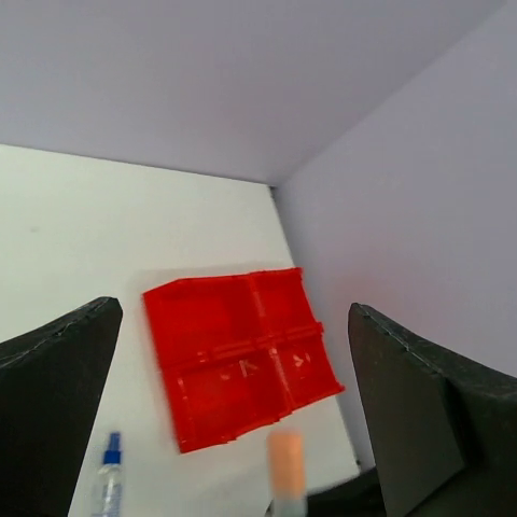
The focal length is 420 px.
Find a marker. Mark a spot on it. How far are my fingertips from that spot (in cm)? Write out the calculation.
Where the fingertips would meet: at (231, 309), depth ≈ 14.9 cm
Marker: at (284, 465), depth ≈ 29.1 cm
Forward = object depth - fingertip depth = 29.1 - 14.9 = 14.2 cm
Right of the fingertips ≈ 3.1 cm
Down from the fingertips ≈ 12.4 cm
Straight-line distance = √(forward² + right² + down²) = √(14.2² + 3.1² + 12.4²) = 19.1 cm
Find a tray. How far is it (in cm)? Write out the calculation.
Location: (227, 346)
Edge pixels: (225, 276), (262, 427)
Size in the image = √((262 - 225)² + (427 - 276)²) = 155 px
Physical size ≈ 24.2 cm
Depth = focal length · physical size / size in the image = 420 · 24.2 / 155 = 65.6 cm
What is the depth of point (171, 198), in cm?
81.2
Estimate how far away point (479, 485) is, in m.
0.067
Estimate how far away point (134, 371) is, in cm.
62.2
